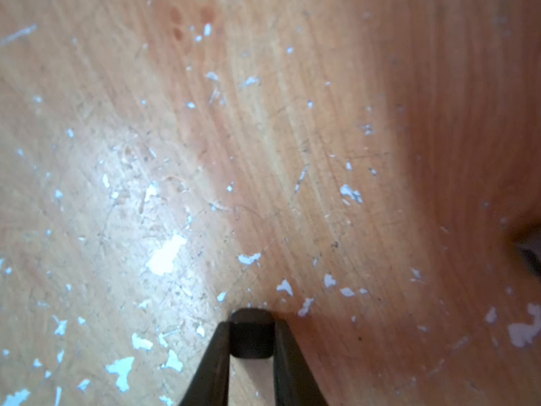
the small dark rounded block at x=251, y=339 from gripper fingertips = 0.3 centimeters
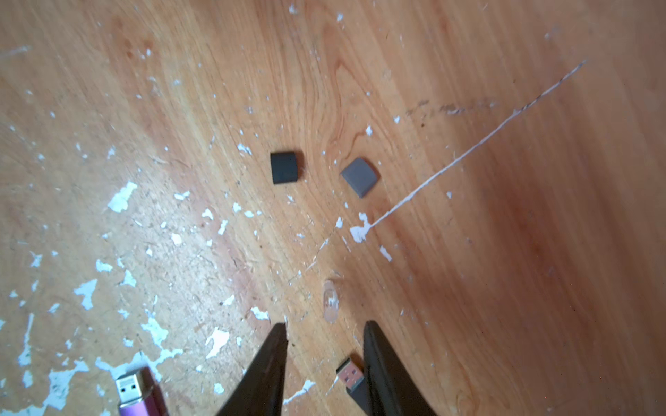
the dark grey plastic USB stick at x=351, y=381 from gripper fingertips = 7.2 centimeters
